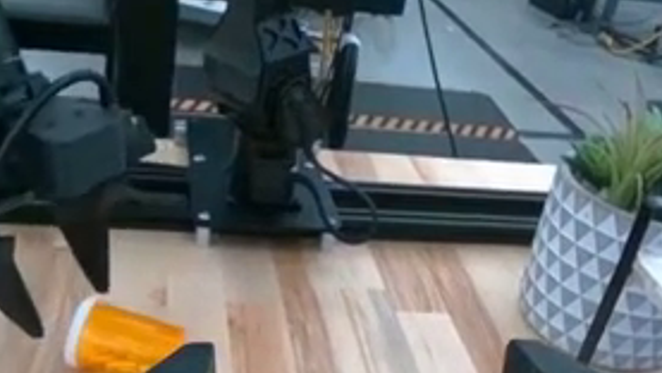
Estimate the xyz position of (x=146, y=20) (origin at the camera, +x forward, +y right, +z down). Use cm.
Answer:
(101.3, -23.9, -21.4)

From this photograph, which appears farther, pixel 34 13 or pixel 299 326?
pixel 34 13

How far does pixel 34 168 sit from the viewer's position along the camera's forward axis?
421 mm

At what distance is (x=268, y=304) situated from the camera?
23.33 inches

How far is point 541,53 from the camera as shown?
14.336 feet

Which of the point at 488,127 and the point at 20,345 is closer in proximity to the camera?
the point at 20,345

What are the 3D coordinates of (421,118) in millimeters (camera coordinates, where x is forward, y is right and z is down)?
(3269, 371, -277)

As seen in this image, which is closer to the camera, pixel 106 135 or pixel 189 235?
pixel 106 135

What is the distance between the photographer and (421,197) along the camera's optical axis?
0.762m

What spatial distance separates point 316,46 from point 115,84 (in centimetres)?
49.8

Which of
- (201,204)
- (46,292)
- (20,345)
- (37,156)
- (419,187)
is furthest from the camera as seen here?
(419,187)

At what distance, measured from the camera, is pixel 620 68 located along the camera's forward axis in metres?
4.349

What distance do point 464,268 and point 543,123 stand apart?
2913 mm

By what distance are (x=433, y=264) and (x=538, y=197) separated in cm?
16.7

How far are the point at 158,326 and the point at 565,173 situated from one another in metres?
0.312

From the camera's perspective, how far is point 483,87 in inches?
146.36

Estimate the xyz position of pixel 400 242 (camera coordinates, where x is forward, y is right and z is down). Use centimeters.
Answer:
(70.7, 6.2, 5.2)

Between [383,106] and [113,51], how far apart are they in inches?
92.58

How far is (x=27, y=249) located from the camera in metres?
0.610

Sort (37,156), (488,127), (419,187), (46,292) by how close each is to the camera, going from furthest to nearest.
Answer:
(488,127)
(419,187)
(46,292)
(37,156)

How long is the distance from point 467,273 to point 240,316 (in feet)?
0.698

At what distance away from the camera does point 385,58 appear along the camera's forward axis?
3.918 metres

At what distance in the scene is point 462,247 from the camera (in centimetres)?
71.9
